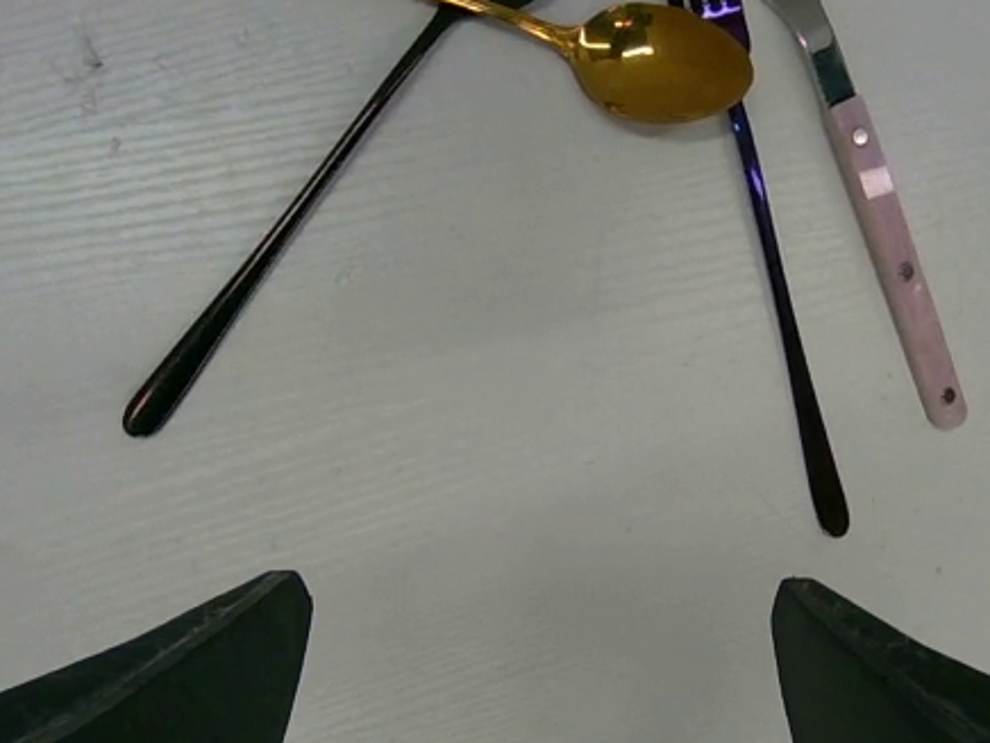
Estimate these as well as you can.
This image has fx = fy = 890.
If the gripper swept sideways toward the black spoon @ 316,187, which of its sides, left or right, would the gripper reach last, as seen from the camera?
Left.

After turning this image 90 degrees to the left, is the gold spoon @ 655,62 in the bottom or top half?
Top.

Suppose someone pokes the dark blue fork @ 775,276 so it slides left in the picture; does it go away from the centre or toward the centre of the frame?
Toward the centre.

Spin the picture half a turn in its own plane. Which side of the dark blue fork @ 775,276 is the black spoon @ 316,187 on then, left or right?
Right.

Relative to the pink-handled fork @ 884,198, is a rightward gripper move in the camera view a move toward or away from it?
Toward.

Is the pink-handled fork @ 884,198's pixel column index in the image lower than the gold spoon @ 655,62's?
No.

